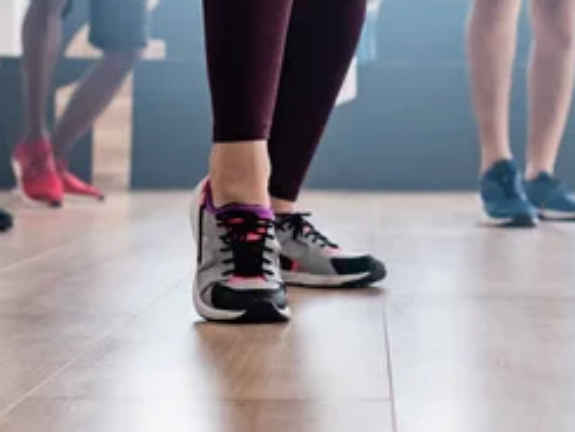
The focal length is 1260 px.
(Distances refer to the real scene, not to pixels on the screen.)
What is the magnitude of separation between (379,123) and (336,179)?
9.2 inches

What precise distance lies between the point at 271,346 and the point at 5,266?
702mm

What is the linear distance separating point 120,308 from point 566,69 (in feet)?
5.47

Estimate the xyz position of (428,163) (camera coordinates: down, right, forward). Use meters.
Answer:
(-0.18, 0.47, 4.17)

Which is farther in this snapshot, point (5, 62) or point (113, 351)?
point (5, 62)

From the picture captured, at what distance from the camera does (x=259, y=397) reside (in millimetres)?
742

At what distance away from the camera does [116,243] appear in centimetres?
196

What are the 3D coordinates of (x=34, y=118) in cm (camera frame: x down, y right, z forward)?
(-24, -61, 315)

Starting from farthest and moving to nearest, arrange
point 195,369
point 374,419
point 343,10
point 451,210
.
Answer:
1. point 451,210
2. point 343,10
3. point 195,369
4. point 374,419

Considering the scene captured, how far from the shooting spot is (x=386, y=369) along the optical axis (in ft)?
2.73

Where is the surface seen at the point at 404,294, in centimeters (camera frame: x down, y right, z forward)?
(8, 12, 127)

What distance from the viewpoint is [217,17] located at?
107cm

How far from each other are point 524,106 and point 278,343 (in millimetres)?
3336

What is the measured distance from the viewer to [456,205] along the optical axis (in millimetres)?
3227

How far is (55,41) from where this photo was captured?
324 cm

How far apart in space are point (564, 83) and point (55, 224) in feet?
3.52

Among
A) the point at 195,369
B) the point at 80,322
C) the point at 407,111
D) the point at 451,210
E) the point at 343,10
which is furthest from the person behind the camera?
the point at 407,111

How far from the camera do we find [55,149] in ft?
11.4

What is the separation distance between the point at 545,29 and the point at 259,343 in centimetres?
182

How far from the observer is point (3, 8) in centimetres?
444

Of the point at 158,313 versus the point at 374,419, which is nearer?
the point at 374,419

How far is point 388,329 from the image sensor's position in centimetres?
101
